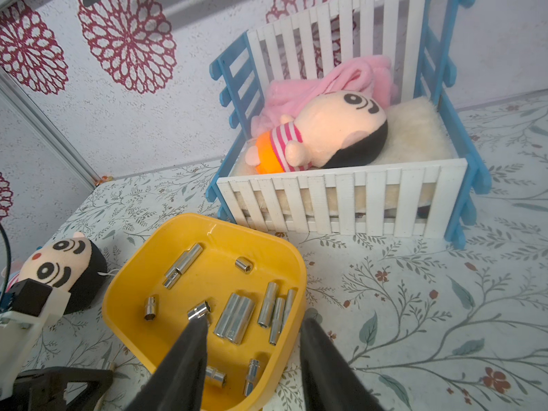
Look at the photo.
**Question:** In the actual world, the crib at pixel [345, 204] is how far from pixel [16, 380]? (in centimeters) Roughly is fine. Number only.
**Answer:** 37

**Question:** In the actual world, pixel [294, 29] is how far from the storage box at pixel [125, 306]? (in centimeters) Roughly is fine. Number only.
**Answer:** 49

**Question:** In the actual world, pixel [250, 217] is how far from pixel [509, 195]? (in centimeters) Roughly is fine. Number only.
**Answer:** 33

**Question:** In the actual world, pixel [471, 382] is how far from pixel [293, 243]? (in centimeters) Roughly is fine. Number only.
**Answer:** 21

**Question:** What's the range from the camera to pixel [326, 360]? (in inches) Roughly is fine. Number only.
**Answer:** 3

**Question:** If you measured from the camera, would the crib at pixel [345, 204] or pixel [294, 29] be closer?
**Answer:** crib at pixel [345, 204]

